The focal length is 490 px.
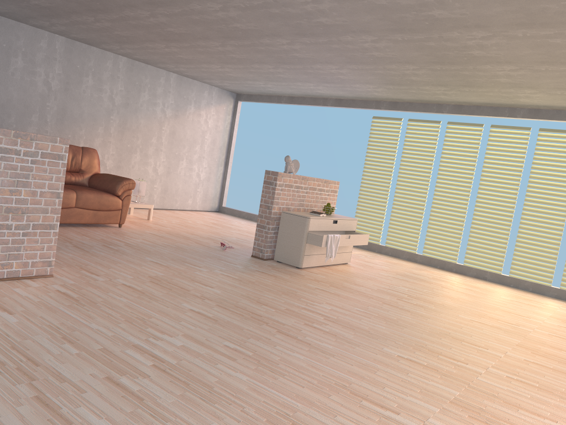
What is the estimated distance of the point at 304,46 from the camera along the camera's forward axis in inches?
214

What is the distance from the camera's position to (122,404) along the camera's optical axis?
2081 mm

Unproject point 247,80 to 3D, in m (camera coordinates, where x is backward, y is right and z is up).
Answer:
(-8.25, -0.60, 2.22)

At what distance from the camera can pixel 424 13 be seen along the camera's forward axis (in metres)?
3.83

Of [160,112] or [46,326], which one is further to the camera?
[160,112]

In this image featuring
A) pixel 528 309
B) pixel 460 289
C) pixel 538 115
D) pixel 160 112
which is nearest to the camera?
pixel 528 309

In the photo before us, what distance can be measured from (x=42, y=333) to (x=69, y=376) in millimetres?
551

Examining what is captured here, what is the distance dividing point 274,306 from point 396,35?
2.68m

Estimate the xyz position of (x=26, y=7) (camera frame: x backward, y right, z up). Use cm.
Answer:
(-573, -300, 240)

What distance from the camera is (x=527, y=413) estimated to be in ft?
8.76

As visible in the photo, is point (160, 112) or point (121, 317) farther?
point (160, 112)

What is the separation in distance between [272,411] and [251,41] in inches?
174

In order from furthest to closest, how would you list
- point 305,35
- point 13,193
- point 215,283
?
point 305,35 → point 215,283 → point 13,193

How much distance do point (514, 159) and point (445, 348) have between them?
4.29 m

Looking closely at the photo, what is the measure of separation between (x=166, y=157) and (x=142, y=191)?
62.5 inches

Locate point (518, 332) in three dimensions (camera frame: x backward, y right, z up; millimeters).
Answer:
(-4401, 2116, -1074)

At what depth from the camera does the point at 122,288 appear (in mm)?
3749

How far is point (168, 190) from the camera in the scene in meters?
9.14

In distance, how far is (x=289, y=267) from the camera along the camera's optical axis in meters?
5.66

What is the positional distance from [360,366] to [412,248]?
506 cm

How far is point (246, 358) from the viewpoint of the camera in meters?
2.80

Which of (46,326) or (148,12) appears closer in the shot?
(46,326)

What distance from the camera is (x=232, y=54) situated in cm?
644
